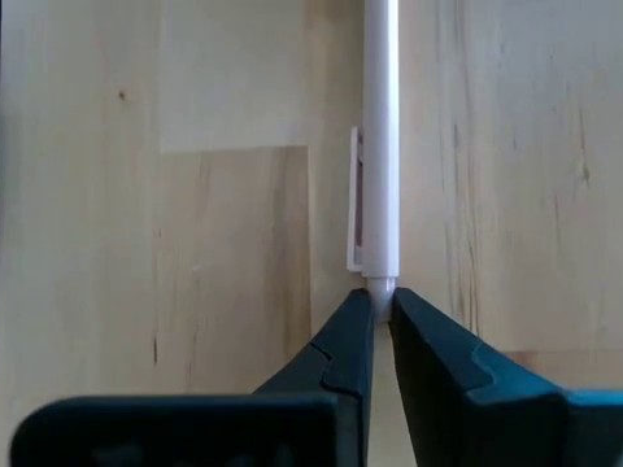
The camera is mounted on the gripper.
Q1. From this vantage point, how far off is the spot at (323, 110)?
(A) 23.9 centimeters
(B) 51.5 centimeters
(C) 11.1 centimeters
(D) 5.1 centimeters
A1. (C) 11.1 centimeters

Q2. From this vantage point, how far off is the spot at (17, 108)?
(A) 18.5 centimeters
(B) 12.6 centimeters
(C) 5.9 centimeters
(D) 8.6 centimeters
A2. (B) 12.6 centimeters

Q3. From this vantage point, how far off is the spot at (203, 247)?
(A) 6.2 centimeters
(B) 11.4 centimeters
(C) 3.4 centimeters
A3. (B) 11.4 centimeters

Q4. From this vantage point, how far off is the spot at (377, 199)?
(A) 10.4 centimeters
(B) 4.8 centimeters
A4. (A) 10.4 centimeters

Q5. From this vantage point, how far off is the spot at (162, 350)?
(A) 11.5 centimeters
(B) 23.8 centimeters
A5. (A) 11.5 centimeters

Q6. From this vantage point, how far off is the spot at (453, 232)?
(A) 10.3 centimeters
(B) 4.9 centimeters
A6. (A) 10.3 centimeters

